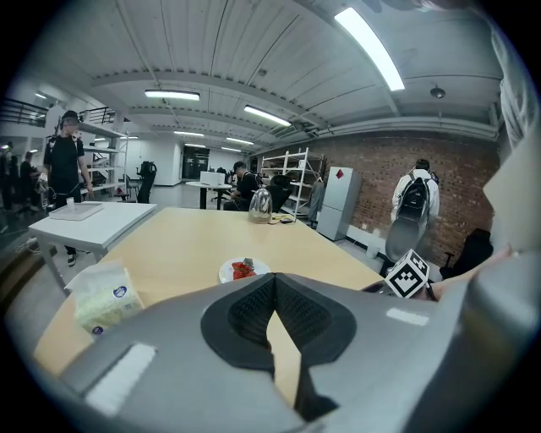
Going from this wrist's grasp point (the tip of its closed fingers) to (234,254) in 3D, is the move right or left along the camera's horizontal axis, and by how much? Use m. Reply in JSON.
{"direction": "left", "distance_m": 0.146}

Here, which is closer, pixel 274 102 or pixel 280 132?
pixel 274 102

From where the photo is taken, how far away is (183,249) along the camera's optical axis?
39.6 cm

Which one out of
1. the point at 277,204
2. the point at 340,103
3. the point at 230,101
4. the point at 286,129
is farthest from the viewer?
the point at 286,129

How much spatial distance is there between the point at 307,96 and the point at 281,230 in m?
2.866

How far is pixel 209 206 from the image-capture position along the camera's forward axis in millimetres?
3432

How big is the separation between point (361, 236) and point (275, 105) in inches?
133.17

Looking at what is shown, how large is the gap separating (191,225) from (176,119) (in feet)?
16.790

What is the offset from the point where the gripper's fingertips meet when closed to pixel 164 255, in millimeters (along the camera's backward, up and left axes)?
(-228, -90, 369)

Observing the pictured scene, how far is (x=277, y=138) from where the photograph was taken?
425.8 cm

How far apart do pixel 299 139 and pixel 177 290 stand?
4.852 meters

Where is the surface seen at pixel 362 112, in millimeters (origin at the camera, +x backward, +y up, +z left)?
(-1984, 2164, -1935)

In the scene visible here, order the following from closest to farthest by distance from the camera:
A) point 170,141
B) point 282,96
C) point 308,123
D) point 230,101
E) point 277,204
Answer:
1. point 277,204
2. point 282,96
3. point 230,101
4. point 308,123
5. point 170,141

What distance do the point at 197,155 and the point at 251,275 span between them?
599.7 centimetres

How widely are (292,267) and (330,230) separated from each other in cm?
237.7

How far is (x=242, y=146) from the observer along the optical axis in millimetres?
4860

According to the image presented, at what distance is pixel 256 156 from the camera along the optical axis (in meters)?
5.047

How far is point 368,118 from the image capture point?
6.904ft

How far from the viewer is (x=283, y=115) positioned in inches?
117.20

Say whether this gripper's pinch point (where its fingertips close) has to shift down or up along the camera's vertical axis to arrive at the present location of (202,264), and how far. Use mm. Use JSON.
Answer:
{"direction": "down", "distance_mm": 109}

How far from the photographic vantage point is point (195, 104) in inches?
99.24

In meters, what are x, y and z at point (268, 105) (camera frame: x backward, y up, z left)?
(-2.579, 2.642, 0.105)

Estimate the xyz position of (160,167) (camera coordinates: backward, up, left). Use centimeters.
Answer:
(-435.3, 197.8, 493.9)

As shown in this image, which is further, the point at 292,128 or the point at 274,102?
the point at 292,128

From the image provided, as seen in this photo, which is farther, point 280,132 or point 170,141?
point 170,141

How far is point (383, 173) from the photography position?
202.1 centimetres

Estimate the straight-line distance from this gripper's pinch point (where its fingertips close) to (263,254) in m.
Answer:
0.390
